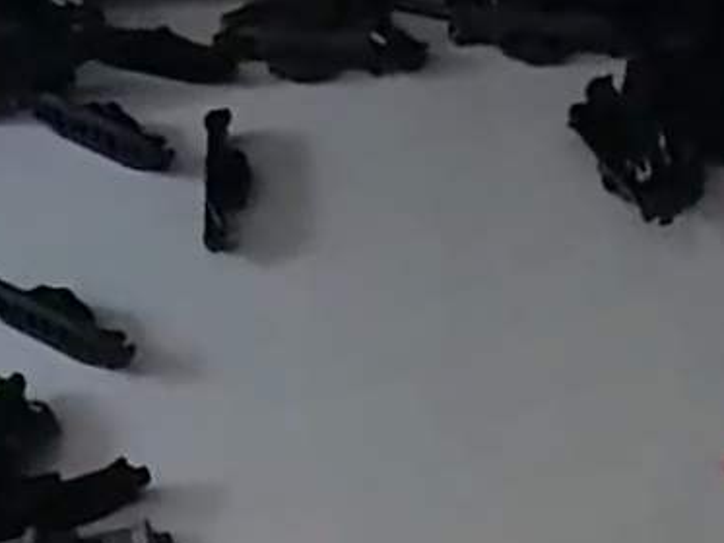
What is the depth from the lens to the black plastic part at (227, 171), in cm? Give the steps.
Edges: (227, 108), (226, 252)
Actual span across the view ≈ 6.1 cm
Span in pixels = sqrt((227 - 226)^2 + (252 - 108)^2) = 144 px
Focal length ≈ 1240 px
Depth = focal length * actual span / span in pixels = 1240 * 6.1 / 144 = 52.5 cm
